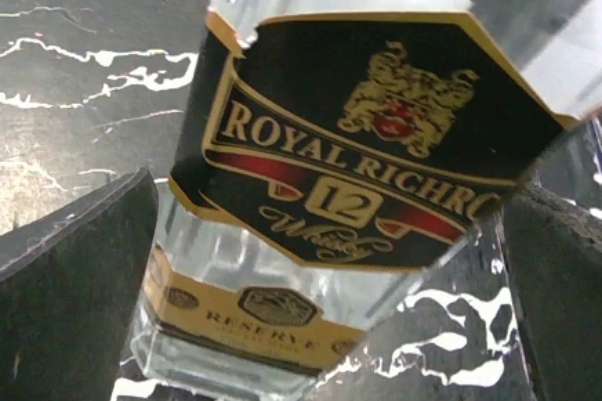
In standard pixel coordinates, does the black-and-gold shield label seen at (369, 125) have a larger x-coordinate than the printed label seen at (258, 322)?
yes
If this photo were flipped upside down, would the black-and-gold shield label seen at (369, 125) appear above the printed label seen at (258, 322)?
no
If you moved straight from the lens to each object at the same pace, which trip, to the black-and-gold shield label seen at (369, 125) or the printed label seen at (258, 322), would be quicker?
the black-and-gold shield label
With y pointing up, when moving the mouse from the printed label seen at (258, 322) to the black-and-gold shield label seen at (369, 125), is the vertical offset positive or negative?
positive
Relative to the black-and-gold shield label seen at (369, 125), does the printed label seen at (258, 322) belong to the background or the foreground of the shot?
the background
